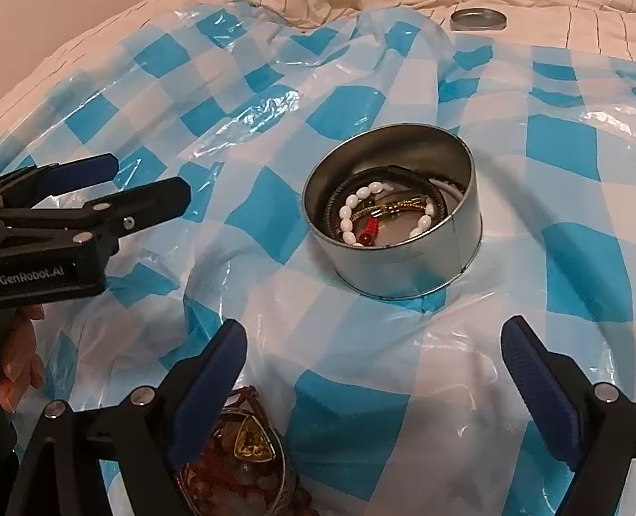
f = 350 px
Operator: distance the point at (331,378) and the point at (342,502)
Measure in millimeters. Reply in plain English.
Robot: A straight line from the point at (331,378) to the point at (342,502) would be 62 millimeters long.
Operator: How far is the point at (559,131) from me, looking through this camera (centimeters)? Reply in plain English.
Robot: From the lens, the point at (559,131) is about 19.2 centimeters away.
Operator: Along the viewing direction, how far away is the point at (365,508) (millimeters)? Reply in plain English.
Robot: The range from the camera to the point at (365,508) is 118 millimeters.
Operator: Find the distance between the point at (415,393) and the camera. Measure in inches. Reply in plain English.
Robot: The estimated depth of the point at (415,393) from the camera is 5.5 inches.
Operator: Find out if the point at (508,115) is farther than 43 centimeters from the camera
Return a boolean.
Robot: False
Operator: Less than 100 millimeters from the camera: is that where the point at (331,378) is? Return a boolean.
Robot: False
